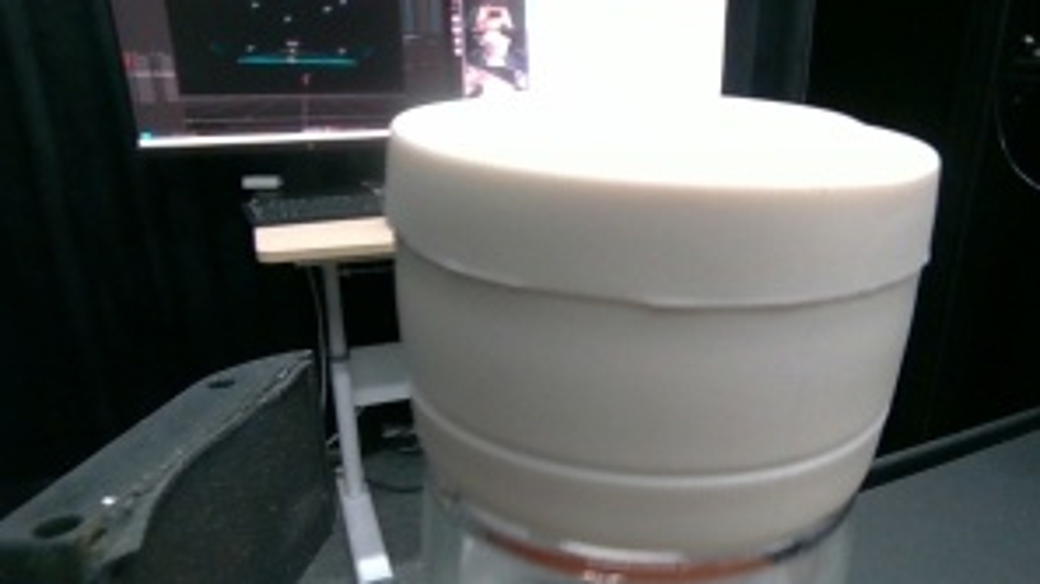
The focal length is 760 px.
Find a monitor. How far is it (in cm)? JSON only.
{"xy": [281, 47], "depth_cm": 180.2}
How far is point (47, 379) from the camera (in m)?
1.878
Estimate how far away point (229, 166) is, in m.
1.901
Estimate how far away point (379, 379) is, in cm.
183.3
